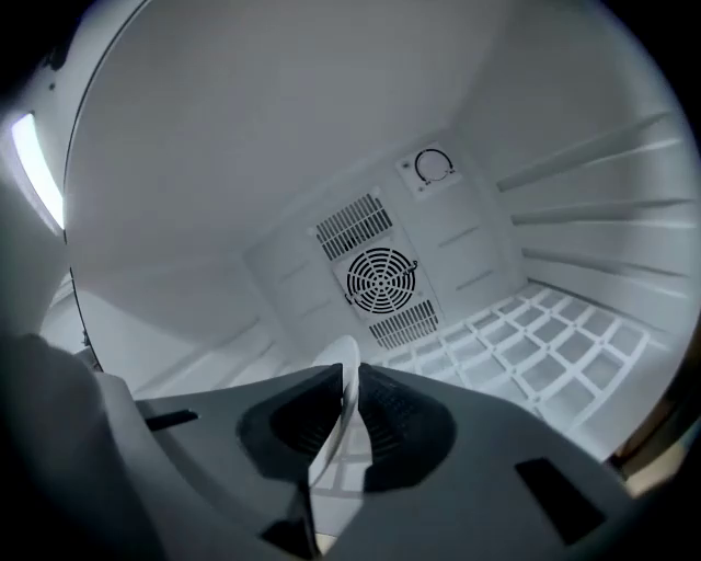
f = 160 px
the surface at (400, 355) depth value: 8.6 in
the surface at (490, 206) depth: 5.8 in
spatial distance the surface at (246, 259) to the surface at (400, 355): 10.2 in
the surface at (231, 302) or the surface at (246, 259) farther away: the surface at (246, 259)
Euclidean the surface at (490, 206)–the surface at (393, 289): 6.1 in
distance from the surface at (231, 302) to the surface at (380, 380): 7.6 in
